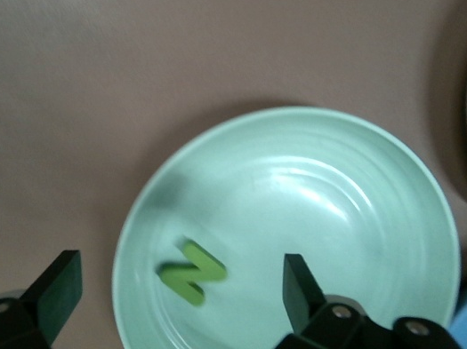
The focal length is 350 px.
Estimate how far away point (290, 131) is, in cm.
19.1
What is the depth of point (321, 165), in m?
0.206
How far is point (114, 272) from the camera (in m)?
0.177
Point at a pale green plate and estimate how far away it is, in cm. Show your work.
Pixel: (344, 189)
Edges: (116, 248), (448, 206)
Size in the image = √((448 - 116)² + (248 - 206)²) = 335 px
True size ≈ 18.6 cm
Distance = focal length · true size / size in the image = 350 · 18.6 / 335 = 19.4 cm
